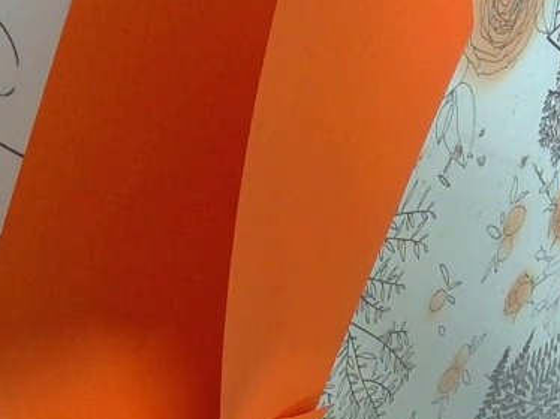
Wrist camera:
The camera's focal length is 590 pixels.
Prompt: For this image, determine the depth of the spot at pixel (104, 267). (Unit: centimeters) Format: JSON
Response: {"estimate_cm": 9.8}

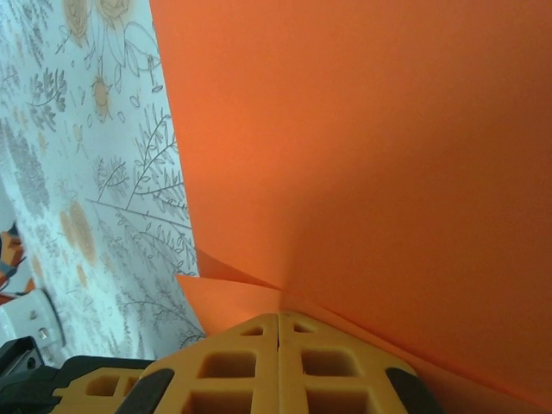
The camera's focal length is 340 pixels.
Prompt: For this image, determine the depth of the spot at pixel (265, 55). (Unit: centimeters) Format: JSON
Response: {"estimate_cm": 7.4}

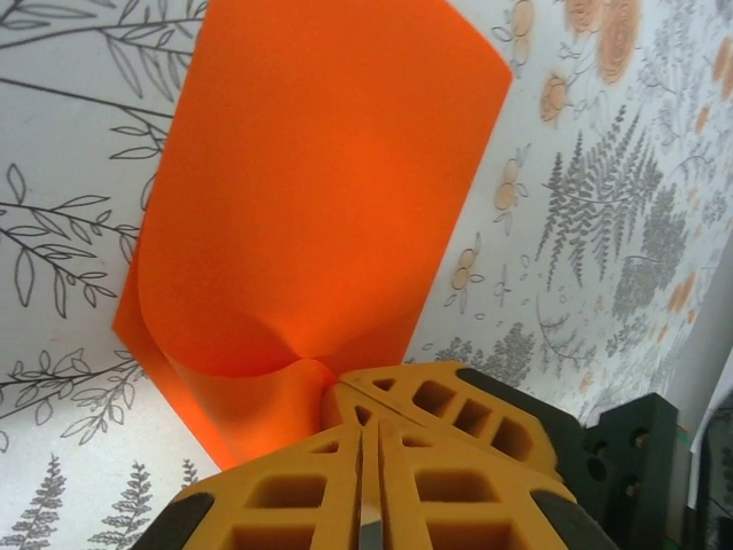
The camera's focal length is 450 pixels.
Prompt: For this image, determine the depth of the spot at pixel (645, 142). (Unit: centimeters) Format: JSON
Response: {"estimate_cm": 25.9}

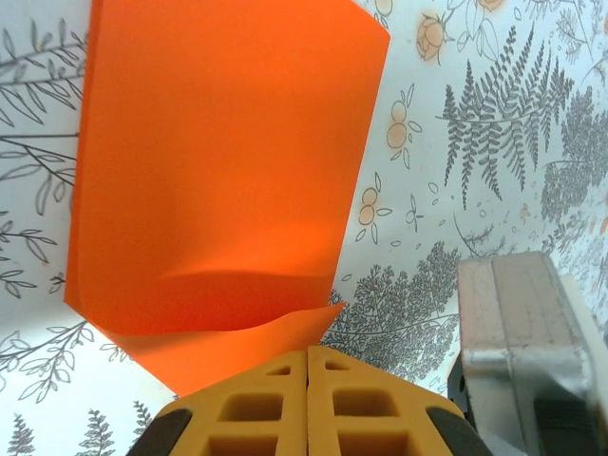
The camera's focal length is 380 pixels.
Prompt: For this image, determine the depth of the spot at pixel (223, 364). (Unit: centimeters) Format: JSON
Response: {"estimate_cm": 13.2}

